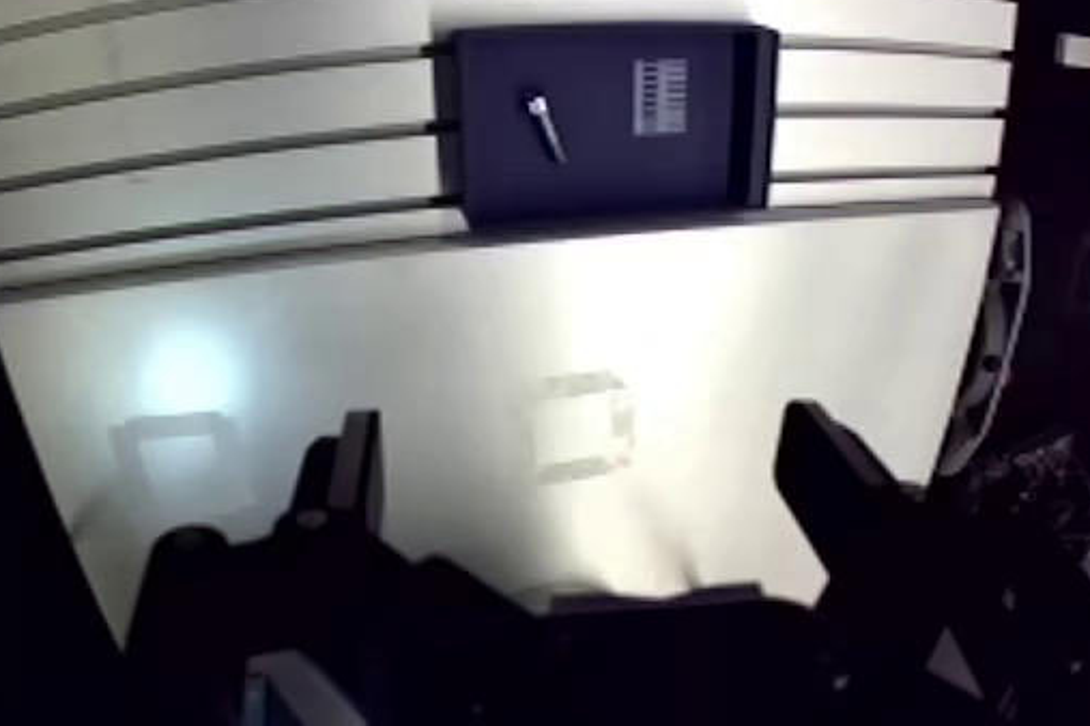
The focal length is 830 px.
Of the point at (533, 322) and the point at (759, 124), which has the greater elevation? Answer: point at (759, 124)
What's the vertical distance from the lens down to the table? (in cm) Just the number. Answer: 51.2
